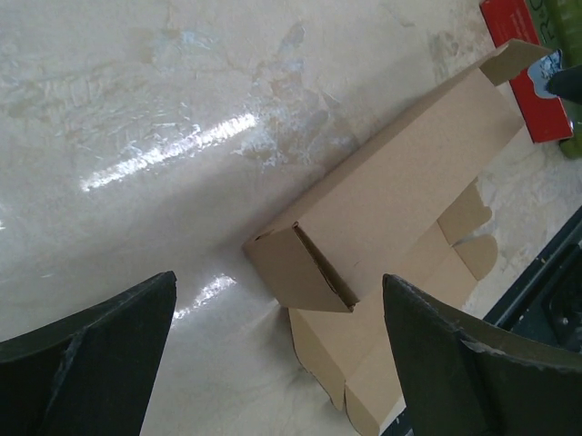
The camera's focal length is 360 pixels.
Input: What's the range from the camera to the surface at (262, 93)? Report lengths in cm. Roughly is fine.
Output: 25cm
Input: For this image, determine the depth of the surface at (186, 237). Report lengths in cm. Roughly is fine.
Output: 22cm
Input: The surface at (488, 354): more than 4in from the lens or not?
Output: no
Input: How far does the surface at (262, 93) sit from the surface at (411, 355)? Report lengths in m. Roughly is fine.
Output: 0.20m
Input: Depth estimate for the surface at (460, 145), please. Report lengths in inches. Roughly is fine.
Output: 8in
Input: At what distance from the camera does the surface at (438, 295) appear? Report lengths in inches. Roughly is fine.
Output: 14in
